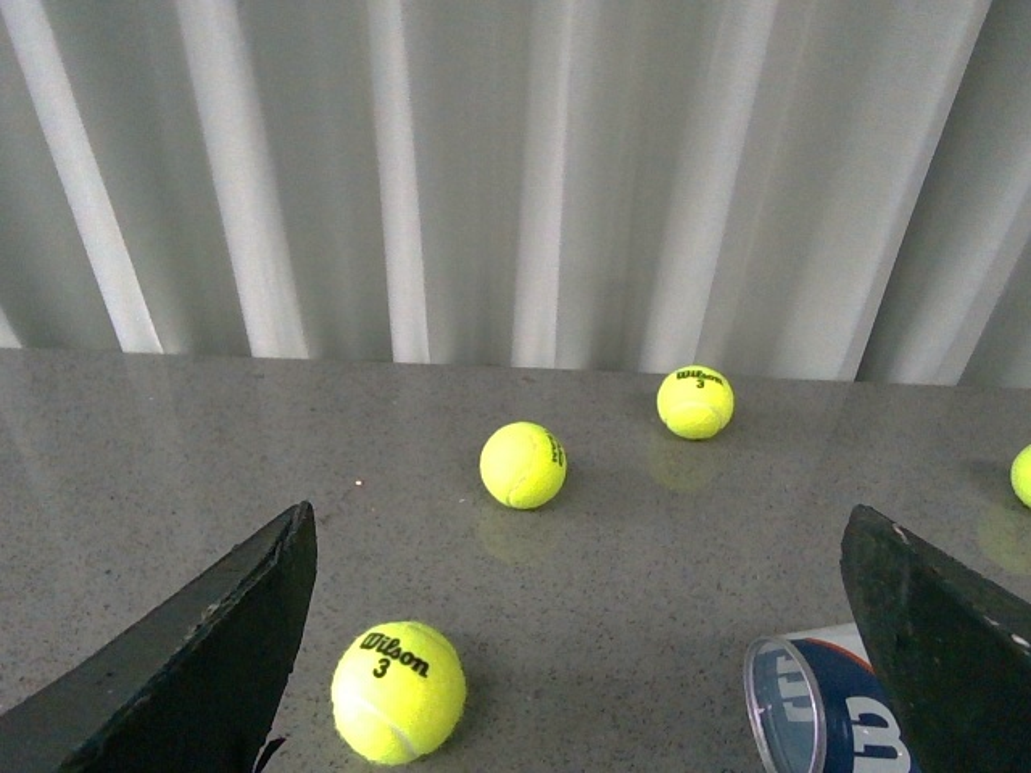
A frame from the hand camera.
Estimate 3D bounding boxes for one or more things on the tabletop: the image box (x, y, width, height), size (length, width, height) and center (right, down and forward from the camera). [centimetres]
1. yellow tennis ball: [330, 622, 137, 143]; [6.4, 5.0, 6.4]; [-5.8, 16.4, 32.1] cm

